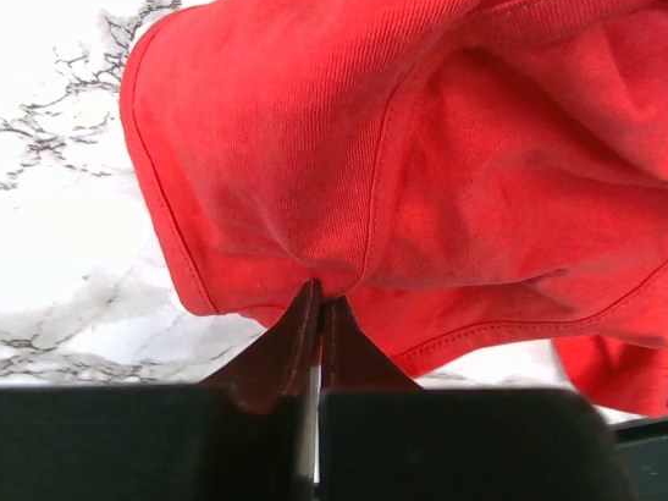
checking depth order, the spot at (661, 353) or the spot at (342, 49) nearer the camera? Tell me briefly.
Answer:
The spot at (342, 49), by the look of it.
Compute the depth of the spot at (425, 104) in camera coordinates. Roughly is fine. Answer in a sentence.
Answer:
Its depth is about 99 millimetres.
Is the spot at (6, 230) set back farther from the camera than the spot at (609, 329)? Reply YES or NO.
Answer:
YES
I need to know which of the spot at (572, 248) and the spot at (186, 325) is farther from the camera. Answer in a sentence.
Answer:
The more distant is the spot at (186, 325).
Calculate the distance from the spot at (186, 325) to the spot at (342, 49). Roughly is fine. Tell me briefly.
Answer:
Somewhere around 167 millimetres.
